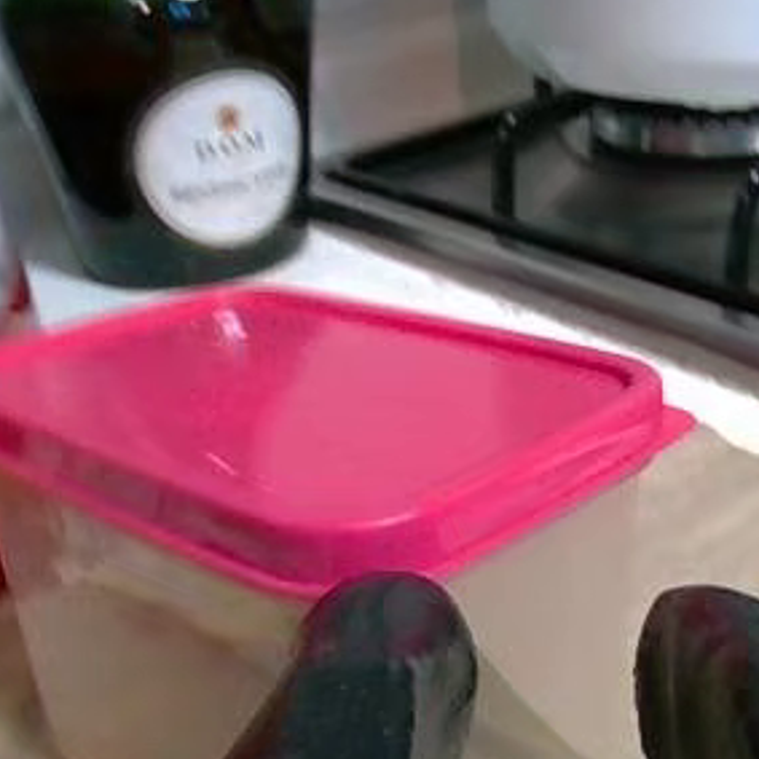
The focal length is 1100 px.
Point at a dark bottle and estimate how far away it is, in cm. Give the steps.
Position in the image: (154, 14)
Edges: (20, 80), (307, 80)
Size in the image = 307 − 20 = 287 px
Actual size ≈ 8.8 cm
Depth = focal length × actual size / size in the image = 1100 × 8.8 / 287 = 33.7 cm
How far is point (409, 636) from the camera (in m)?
0.086
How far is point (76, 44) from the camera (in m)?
0.321
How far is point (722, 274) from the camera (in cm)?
33.5
